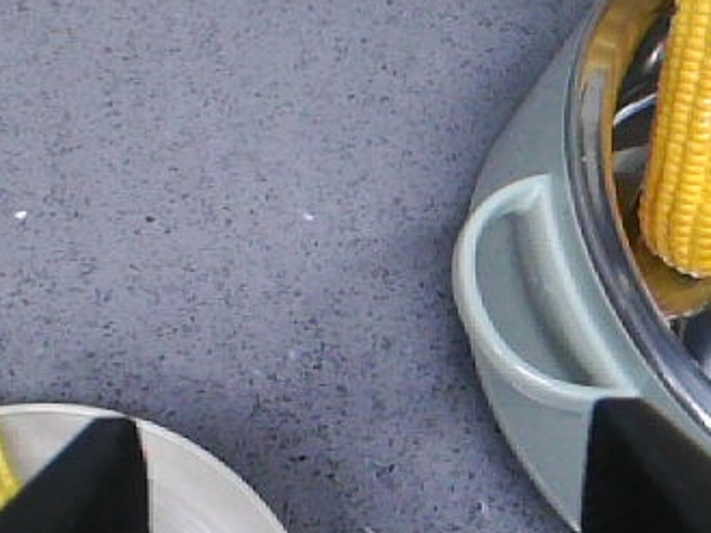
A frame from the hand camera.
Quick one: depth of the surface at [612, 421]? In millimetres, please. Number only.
110
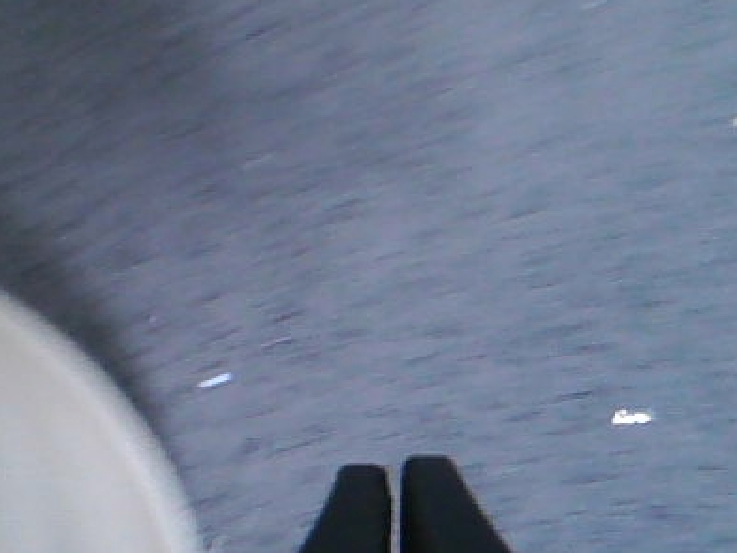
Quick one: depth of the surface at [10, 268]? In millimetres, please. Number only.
211
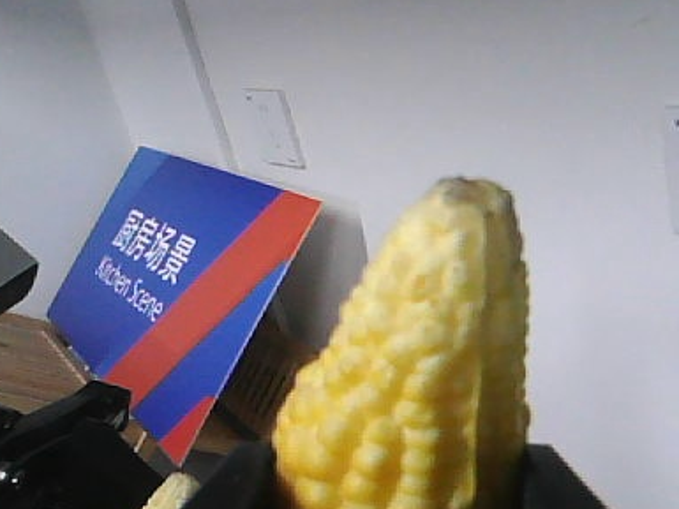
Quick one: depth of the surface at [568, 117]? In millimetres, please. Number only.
605
